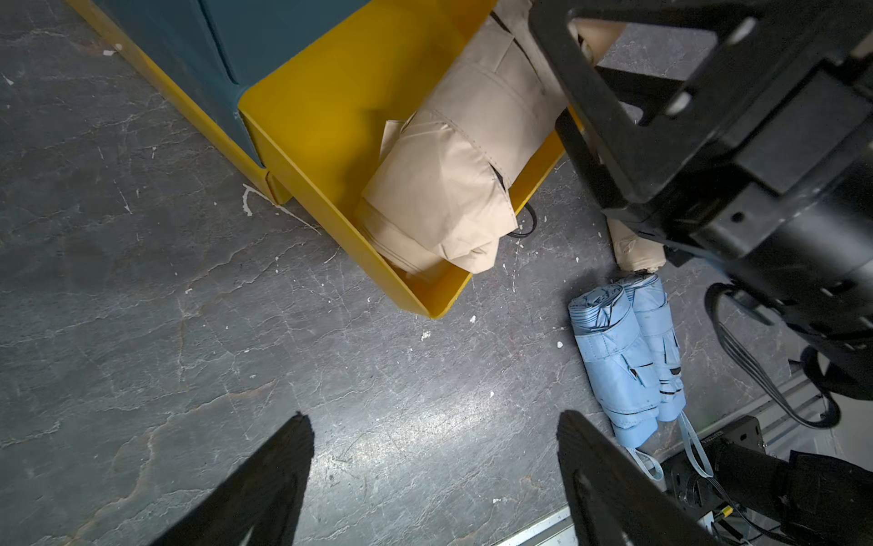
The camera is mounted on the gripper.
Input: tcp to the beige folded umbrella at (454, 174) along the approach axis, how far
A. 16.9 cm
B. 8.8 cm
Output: B
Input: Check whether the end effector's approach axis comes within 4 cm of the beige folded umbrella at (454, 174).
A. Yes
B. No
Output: B
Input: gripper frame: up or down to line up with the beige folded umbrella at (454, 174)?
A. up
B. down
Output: A
